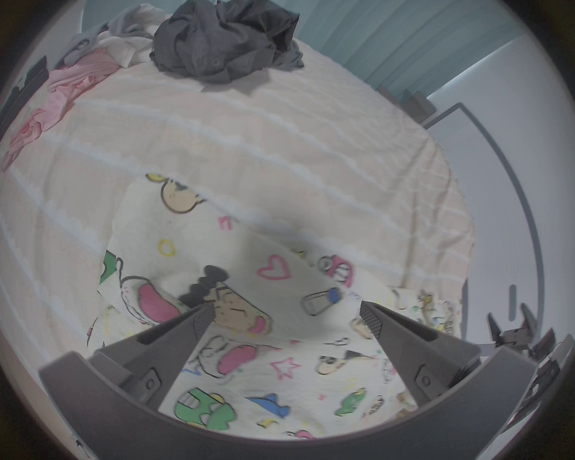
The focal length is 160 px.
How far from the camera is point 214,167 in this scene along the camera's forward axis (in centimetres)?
13.9

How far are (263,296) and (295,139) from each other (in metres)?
0.200

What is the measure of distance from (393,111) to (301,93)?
2.397ft

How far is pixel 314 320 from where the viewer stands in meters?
0.116

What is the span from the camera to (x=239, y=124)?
0.167 m

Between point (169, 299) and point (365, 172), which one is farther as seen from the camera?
point (365, 172)

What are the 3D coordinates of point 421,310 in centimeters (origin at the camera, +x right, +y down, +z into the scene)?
(22.1, 13.2, 18.6)

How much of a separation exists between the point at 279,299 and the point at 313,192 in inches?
4.95

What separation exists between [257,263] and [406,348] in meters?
0.096

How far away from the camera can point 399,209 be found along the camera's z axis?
10.45 inches

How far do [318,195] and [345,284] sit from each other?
0.349 ft

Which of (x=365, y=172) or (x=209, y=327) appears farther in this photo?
(x=365, y=172)

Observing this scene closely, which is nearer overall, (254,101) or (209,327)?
(209,327)

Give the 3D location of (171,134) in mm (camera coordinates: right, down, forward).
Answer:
(-126, -104, 128)

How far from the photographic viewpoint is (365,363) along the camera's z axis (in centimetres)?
12.6

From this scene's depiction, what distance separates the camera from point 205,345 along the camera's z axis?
0.080m

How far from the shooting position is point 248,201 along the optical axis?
144 millimetres

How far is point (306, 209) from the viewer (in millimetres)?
170

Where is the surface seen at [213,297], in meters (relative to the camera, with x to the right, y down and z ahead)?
(-0.048, 0.044, 0.090)

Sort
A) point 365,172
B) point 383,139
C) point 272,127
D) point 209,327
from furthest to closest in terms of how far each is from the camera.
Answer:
1. point 383,139
2. point 365,172
3. point 272,127
4. point 209,327

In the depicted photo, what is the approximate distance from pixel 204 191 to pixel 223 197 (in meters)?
0.018

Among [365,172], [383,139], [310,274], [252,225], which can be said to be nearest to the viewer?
[310,274]

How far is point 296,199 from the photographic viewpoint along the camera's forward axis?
168 millimetres
